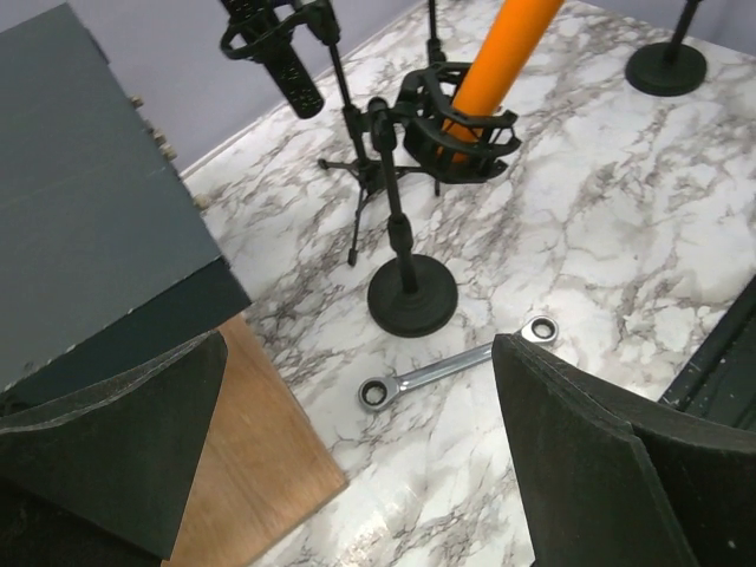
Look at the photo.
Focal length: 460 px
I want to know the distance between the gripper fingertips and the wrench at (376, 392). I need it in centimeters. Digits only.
37.8

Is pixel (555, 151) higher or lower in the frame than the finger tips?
higher

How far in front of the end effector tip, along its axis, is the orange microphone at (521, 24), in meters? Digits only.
0.240

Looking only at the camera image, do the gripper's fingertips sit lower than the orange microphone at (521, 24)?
yes

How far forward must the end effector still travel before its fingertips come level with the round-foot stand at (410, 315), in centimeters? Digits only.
24.2

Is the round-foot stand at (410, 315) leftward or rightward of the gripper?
right

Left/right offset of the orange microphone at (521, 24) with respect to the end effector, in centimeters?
right: 9.7

